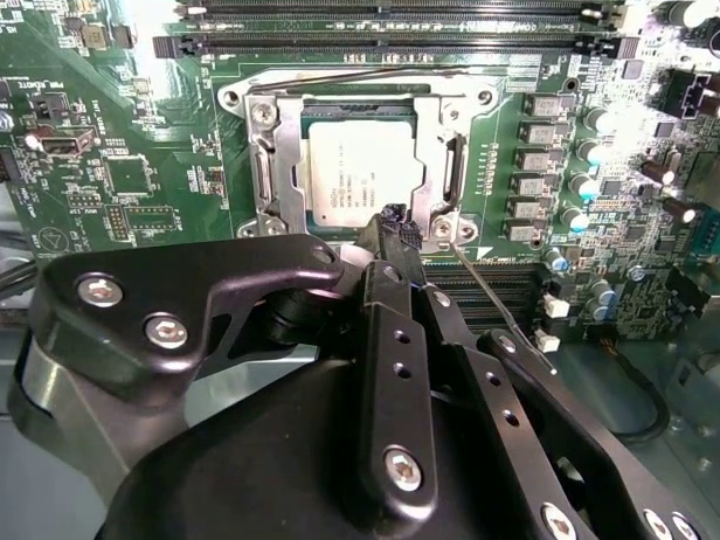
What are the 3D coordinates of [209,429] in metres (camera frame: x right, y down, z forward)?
(-0.022, 0.023, 0.066)

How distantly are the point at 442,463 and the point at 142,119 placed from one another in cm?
16.2

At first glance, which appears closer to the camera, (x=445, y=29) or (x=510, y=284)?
(x=445, y=29)

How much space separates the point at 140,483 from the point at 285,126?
0.138 m

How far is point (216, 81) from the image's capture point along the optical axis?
6.57 inches

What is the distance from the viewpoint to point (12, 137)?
175 mm

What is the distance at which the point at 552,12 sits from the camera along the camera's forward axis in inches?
6.18

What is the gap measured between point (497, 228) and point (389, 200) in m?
0.051

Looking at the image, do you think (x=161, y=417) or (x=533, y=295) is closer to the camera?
(x=161, y=417)

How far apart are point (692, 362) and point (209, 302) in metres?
0.200

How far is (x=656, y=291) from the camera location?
221 millimetres

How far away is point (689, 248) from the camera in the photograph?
209mm

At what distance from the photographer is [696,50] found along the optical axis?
0.548 ft

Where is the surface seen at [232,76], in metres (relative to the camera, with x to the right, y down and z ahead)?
(-0.046, -0.070, 0.166)

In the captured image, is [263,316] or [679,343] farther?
[679,343]

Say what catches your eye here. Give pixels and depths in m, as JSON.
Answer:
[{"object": "cpu cover", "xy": [265, 166], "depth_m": 0.177}]

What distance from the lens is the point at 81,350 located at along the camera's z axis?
66mm

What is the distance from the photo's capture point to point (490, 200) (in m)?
0.194
